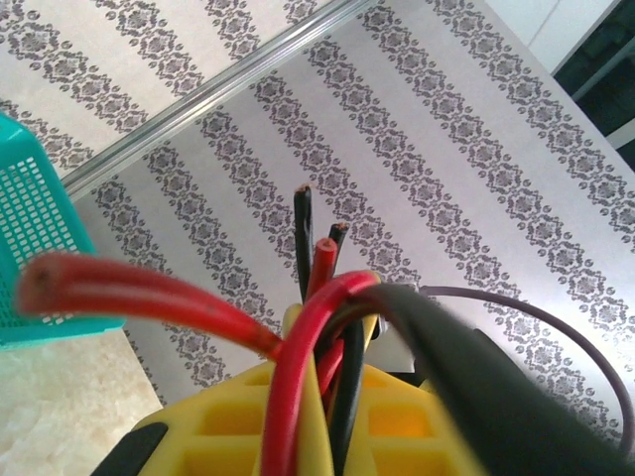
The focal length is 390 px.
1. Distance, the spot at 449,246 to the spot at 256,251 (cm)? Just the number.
36.7
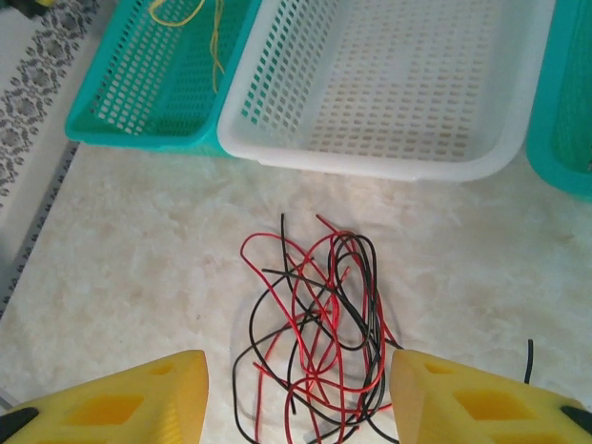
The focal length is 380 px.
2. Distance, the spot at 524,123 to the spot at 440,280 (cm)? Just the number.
15.1
